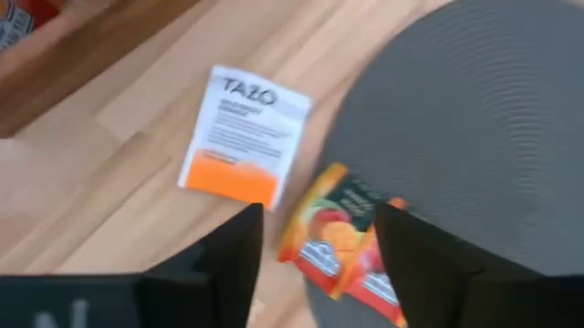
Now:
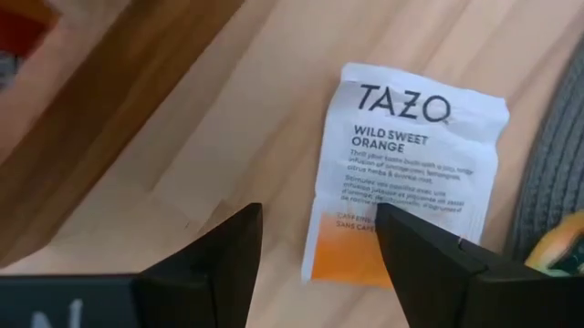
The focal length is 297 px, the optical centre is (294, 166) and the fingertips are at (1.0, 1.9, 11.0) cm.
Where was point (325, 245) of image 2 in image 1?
[196, 168]
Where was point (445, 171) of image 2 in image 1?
[270, 132]
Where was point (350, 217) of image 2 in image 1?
[213, 152]
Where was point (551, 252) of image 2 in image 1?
[324, 189]
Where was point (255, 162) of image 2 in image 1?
[160, 112]
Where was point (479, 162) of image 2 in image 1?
[291, 130]
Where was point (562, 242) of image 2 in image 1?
[329, 183]
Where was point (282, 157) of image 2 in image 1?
[178, 111]
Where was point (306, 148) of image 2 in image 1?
[193, 108]
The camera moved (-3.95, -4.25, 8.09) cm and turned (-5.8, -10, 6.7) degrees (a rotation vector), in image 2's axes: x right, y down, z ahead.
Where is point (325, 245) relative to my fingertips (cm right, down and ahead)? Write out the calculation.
Match in image 1: (196, 168)
Lens distortion: small
Corrected for the turn = (196, 168) rotated by (5.8, 10, -6.7) degrees = (250, 146)
Shift in y = 146 - 245 = -99 px
Pixels from centre = 146 - 166 = -20 px
Depth = (focal length * move down - pixels from centre * move ahead) / shift = (297 * (-4.25) - (-20) * 8.09) / (-99) = (-1262.25 - (-161.8)) / (-99) = -1100.45 / (-99) = 11.1 cm
Right of the camera = (x - centre x) * depth / focal length = (325 - 294) * 11.1 / 297 = 1.2 cm
Down from the camera = (y - centre y) * depth / focal length = (245 - 166) * 11.1 / 297 = 3.0 cm
From the fingertips = (right, down, depth) - fingertips = (1.2, 3.0, 11.1) - (1.0, 1.9, 11.0) = (0.2, 1.1, 0.1) cm
Between the fingers? maybe
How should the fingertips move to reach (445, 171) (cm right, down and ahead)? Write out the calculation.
Match in image 1: (270, 132)
Lens distortion: small
Corrected for the turn = (270, 132) rotated by (5.8, 10, -6.7) degrees = (316, 101)
Shift in x = 316 - 445 = -129 px
Pixels from centre = 316 - 294 = 22 px
Depth = (focal length * move right - pixels from centre * move ahead) / shift = (297 * (-3.95) - 22 * 8.09) / (-129) = (-1173.15 - 177.98) / (-129) = -1351.13 / (-129) = 10.5 cm
Right of the camera = (x - centre x) * depth / focal length = (445 - 294) * 10.5 / 297 = 5.3 cm
Down from the camera = (y - centre y) * depth / focal length = (171 - 166) * 10.5 / 297 = 0.2 cm
From the fingertips = (right, down, depth) - fingertips = (5.3, 0.2, 10.5) - (1.0, 1.9, 11.0) = (4.3, -1.7, -0.5) cm
Between the fingers? maybe
